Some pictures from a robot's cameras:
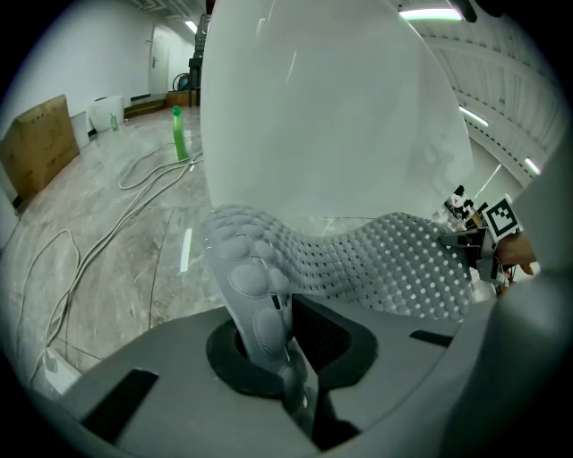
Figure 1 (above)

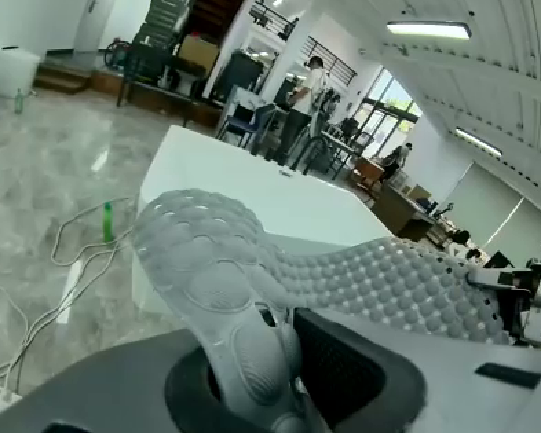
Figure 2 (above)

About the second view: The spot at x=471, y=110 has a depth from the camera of 2732 mm.
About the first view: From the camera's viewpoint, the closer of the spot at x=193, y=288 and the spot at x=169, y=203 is the spot at x=193, y=288.
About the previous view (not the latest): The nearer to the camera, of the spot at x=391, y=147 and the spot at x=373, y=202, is the spot at x=391, y=147.
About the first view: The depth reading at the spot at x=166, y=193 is 345 mm.
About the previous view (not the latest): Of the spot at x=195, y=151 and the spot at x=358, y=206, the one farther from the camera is the spot at x=195, y=151.
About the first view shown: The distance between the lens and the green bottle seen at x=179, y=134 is 397 mm.
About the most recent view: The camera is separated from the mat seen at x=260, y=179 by 1208 mm.
